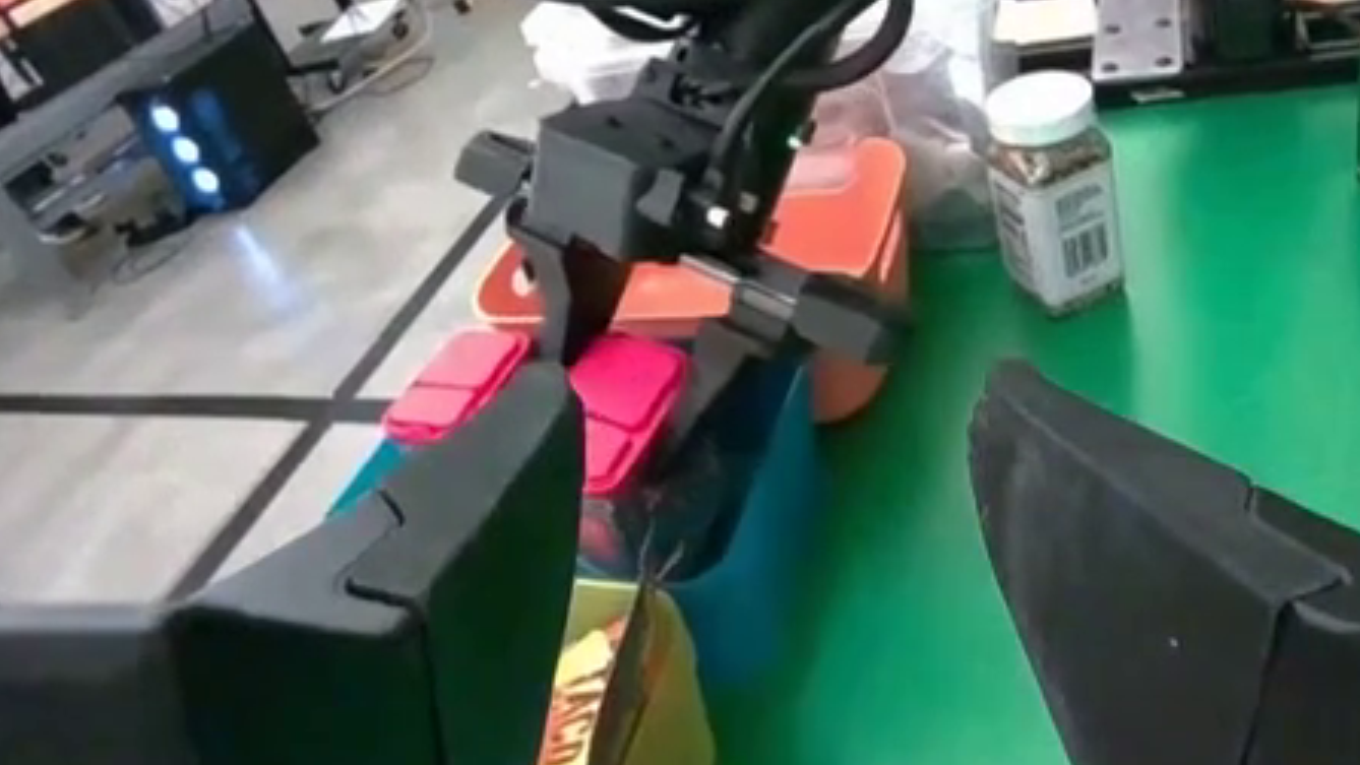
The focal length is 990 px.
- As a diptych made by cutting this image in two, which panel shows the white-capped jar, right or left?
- Right
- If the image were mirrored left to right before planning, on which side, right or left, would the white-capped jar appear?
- Left
